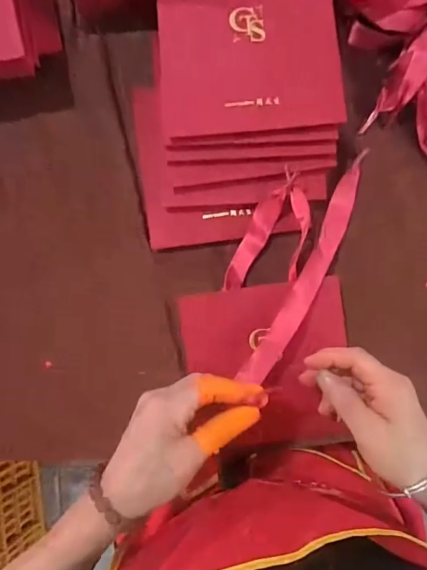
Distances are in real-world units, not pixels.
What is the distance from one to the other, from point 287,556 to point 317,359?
0.421ft

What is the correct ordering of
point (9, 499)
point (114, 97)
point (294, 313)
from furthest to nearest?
1. point (9, 499)
2. point (114, 97)
3. point (294, 313)

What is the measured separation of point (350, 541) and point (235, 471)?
0.198 meters

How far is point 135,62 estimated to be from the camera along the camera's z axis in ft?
1.345

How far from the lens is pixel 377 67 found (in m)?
0.381

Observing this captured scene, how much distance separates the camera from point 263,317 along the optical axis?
1.211 feet

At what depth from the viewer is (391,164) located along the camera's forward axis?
1.236 ft

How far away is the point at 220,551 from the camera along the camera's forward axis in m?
0.231

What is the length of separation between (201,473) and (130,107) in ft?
1.112

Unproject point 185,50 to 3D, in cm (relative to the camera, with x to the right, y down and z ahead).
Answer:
(-1.7, -18.1, 38.2)

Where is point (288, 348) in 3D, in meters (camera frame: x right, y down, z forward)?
(0.066, 0.056, 0.361)

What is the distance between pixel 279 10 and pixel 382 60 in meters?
0.094

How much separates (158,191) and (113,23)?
136 millimetres

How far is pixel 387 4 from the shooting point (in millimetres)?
363

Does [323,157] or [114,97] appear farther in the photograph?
[114,97]

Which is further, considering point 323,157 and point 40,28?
point 40,28

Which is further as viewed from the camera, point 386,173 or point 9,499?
point 9,499

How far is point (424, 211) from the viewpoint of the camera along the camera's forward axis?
0.375 metres

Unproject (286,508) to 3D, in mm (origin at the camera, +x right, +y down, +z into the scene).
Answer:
(50, 153, 272)

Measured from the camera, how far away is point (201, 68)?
0.379m

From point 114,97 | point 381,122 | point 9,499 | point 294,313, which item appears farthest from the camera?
point 9,499

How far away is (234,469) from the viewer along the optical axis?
0.398 metres

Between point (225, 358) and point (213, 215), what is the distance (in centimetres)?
12.4
